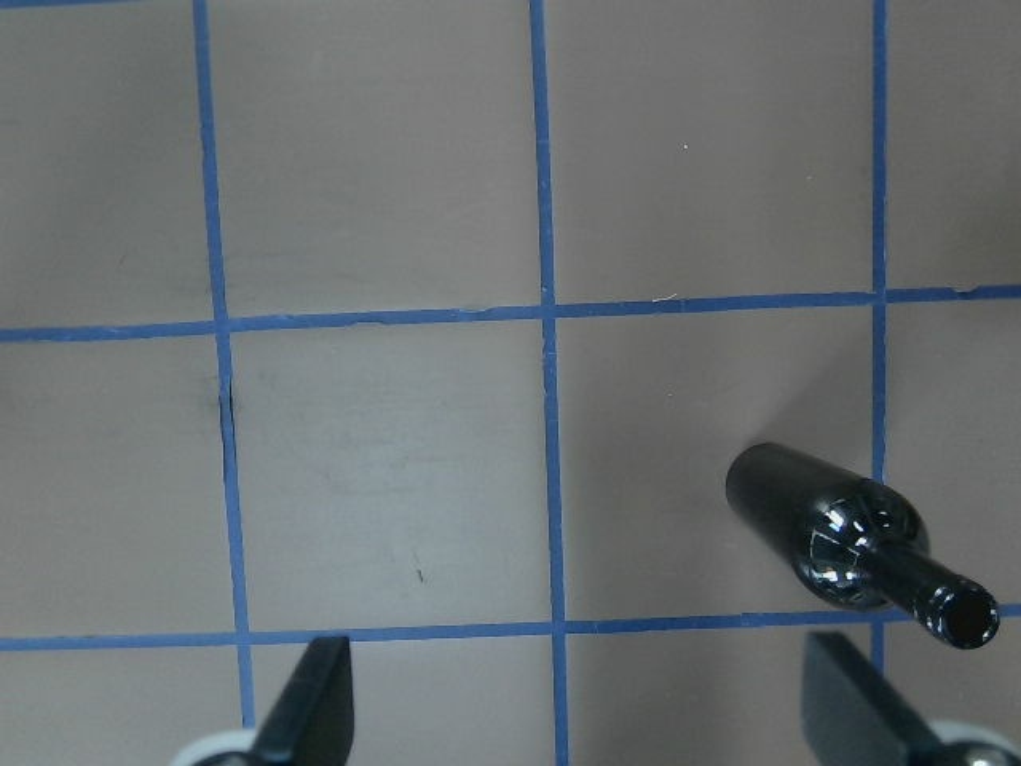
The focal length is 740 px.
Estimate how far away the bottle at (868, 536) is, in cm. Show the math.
Actual span ≈ 6.8 cm
Edge pixels: (841, 605), (888, 486)
Apparent span = √((888 - 841)² + (605 - 486)²) = 128 px
Depth = focal length × actual span / apparent span = 740 × 6.8 / 128 = 39.3 cm
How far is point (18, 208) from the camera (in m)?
0.539
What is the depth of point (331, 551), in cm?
55.7
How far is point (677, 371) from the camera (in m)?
0.544
